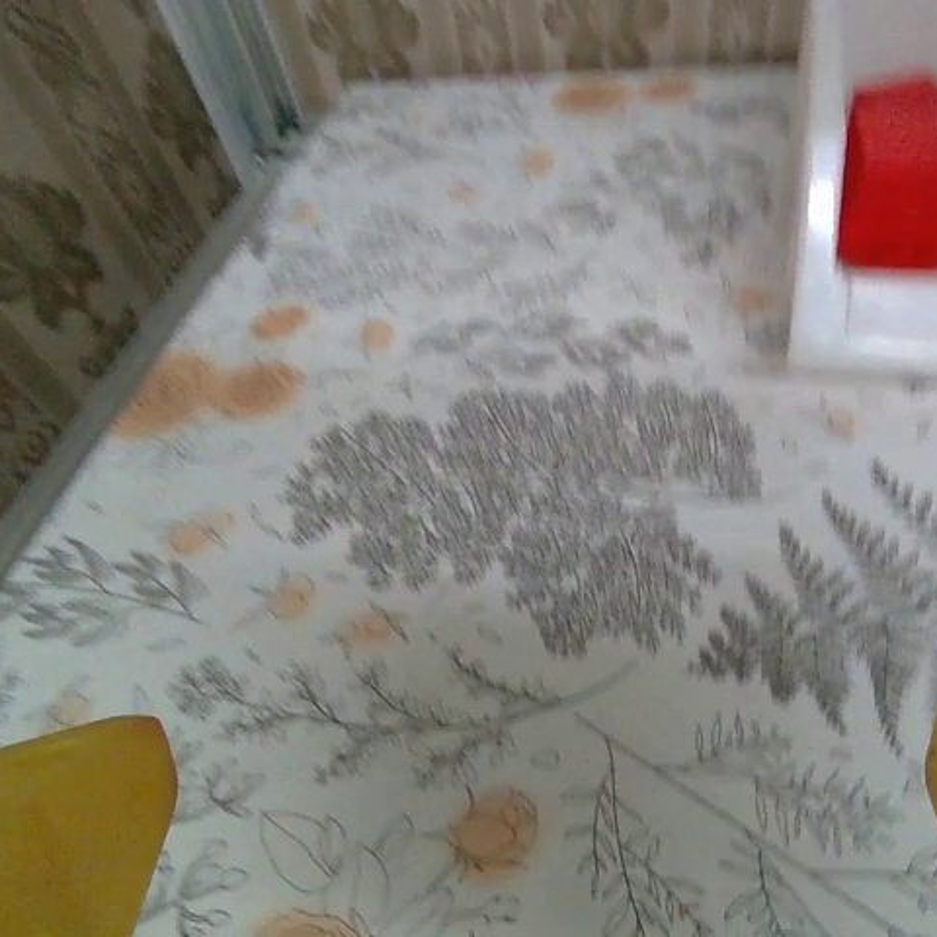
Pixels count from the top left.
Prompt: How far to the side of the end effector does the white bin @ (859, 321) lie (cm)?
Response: It's 9.2 cm right.

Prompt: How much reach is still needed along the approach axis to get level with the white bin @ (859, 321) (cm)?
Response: Roughly 14.6 cm ahead of the tips.

